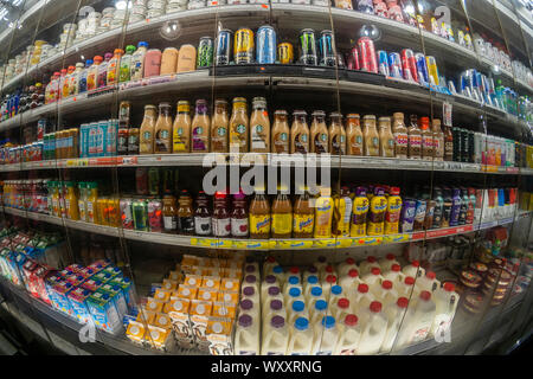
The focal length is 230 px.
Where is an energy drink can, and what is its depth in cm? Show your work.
Position in the image: (265, 45)
Opposite edges: (265, 25), (265, 63)
Span in pixels = 63 - 25 = 38 px
Physical span: about 15.7 cm
Depth = focal length * physical span / span in pixels = 230 * 15.7 / 38 = 95.0 cm
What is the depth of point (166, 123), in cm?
97.1
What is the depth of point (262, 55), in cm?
96.3
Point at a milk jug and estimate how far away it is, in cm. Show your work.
Position in the image: (417, 321)
Opposite edges: (402, 347), (430, 293)
Span in pixels = sqrt((430 - 402)^2 + (347 - 293)^2) = 61 px
Physical span: about 22.4 cm
Depth = focal length * physical span / span in pixels = 230 * 22.4 / 61 = 84.5 cm
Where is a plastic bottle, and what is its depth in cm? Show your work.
Position in the image: (372, 329)
Opposite edges: (368, 354), (377, 301)
Span in pixels = sqrt((377 - 368)^2 + (354 - 301)^2) = 54 px
Physical span: about 18.8 cm
Depth = focal length * physical span / span in pixels = 230 * 18.8 / 54 = 80.1 cm
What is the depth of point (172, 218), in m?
0.99
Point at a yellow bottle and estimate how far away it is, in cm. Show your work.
Position in the image: (323, 213)
Opposite edges: (322, 237), (326, 187)
Span in pixels = sqrt((326 - 322)^2 + (237 - 187)^2) = 50 px
Physical span: about 20.1 cm
Depth = focal length * physical span / span in pixels = 230 * 20.1 / 50 = 92.5 cm
